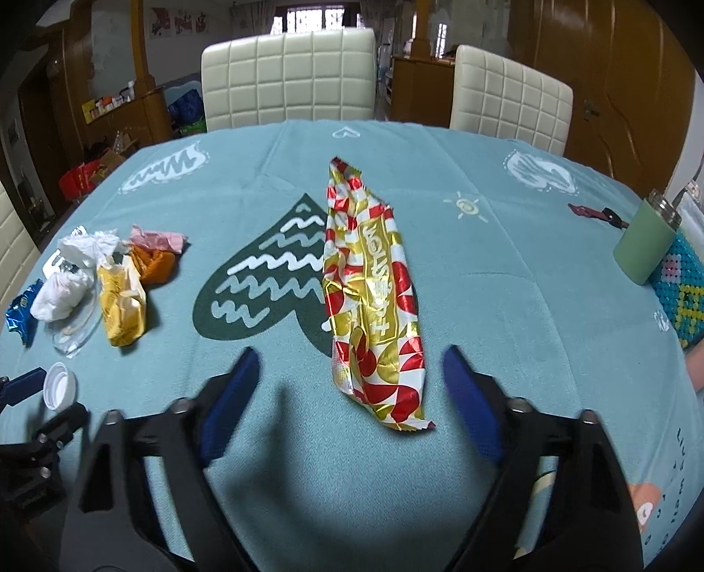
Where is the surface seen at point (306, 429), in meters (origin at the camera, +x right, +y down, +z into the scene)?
(-0.022, 0.072, 0.118)

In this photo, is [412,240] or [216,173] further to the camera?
[216,173]

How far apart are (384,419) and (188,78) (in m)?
4.383

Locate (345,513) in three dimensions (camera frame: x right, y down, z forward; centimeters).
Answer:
(-0.3, 10.5, 9.1)

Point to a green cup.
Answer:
(645, 247)

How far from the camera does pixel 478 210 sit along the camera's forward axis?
24.6 centimetres

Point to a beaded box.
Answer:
(678, 291)

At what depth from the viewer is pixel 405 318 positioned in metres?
0.142

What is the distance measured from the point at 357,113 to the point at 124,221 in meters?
0.489

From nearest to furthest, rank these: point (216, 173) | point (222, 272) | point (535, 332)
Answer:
point (535, 332) < point (222, 272) < point (216, 173)

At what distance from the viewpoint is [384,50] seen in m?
1.554

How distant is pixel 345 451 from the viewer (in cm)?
11.2

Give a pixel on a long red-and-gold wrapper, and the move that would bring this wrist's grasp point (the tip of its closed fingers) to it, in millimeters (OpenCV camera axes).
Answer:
(374,299), offset (13, -26, 29)

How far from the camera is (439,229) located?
22.2cm

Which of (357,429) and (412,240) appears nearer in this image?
(357,429)

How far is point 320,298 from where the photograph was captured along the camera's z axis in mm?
172

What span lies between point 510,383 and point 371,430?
86 millimetres

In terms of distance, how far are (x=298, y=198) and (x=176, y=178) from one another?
0.203 metres

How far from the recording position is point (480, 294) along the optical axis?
17.6cm

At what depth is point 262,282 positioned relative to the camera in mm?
179
